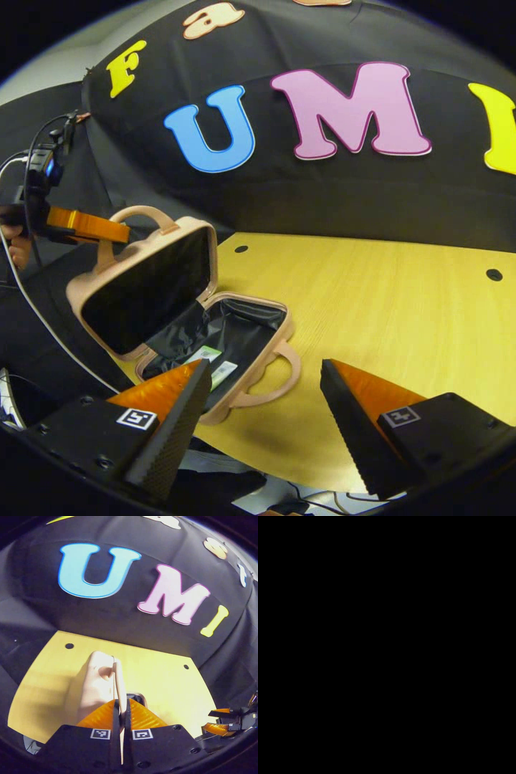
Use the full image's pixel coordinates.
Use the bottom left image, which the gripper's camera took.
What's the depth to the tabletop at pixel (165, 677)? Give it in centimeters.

66.3 centimeters from the camera.

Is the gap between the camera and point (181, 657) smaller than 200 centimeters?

Yes

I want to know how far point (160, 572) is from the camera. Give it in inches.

Its depth is about 16.1 inches.

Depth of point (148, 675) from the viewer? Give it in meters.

Somewhere near 0.634 meters.

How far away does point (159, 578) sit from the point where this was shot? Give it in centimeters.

Roughly 43.1 centimeters.

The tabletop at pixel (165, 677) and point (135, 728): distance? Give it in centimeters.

Estimated: 65.3 centimeters.

